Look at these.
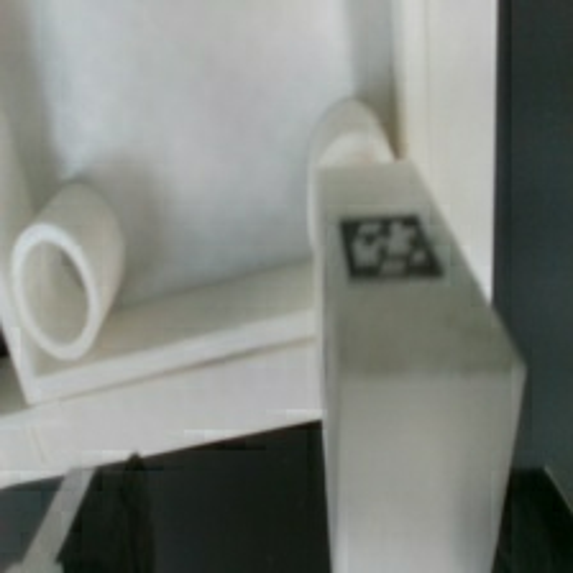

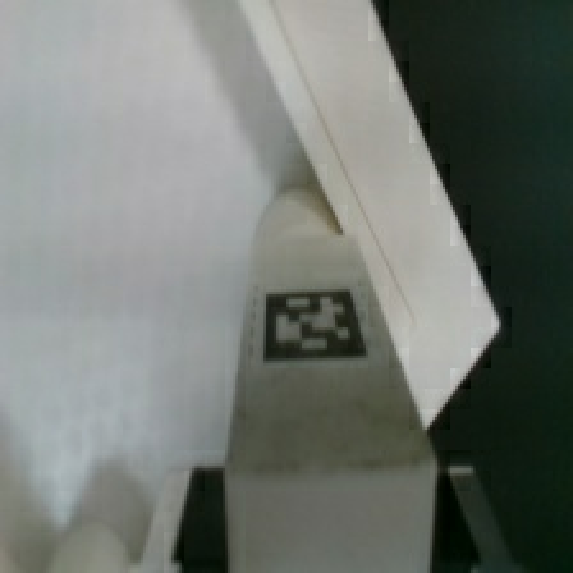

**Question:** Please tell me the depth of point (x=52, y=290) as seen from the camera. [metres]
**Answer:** approximately 0.148 m

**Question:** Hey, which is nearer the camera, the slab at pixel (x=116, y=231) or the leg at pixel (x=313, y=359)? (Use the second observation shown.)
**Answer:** the leg

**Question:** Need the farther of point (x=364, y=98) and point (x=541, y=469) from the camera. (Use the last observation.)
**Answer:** point (x=541, y=469)

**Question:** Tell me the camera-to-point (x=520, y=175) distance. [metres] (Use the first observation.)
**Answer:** approximately 0.169 m

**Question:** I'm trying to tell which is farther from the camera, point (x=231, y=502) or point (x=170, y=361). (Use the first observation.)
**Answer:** point (x=231, y=502)

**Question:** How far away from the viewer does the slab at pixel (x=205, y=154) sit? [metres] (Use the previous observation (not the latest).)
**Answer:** approximately 0.171 m

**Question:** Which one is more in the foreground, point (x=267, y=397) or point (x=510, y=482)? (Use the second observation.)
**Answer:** point (x=267, y=397)

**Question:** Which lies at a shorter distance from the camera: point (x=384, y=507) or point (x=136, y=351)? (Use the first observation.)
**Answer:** point (x=384, y=507)

